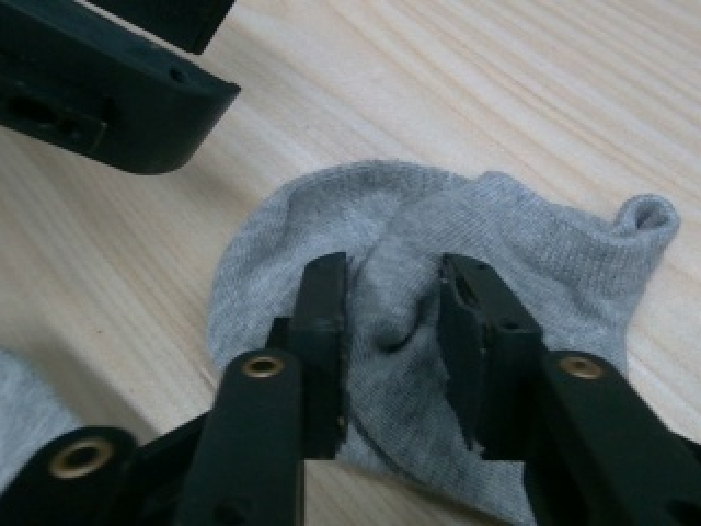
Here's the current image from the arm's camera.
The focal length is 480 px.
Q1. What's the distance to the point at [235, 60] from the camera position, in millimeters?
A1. 151 mm

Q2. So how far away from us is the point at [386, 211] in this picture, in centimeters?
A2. 11.2 cm

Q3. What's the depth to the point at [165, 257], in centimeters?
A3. 12.5 cm

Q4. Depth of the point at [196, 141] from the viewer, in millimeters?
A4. 83 mm

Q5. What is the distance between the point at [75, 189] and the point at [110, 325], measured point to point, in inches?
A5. 1.7 in

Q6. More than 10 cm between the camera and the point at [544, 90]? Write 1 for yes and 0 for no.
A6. 1

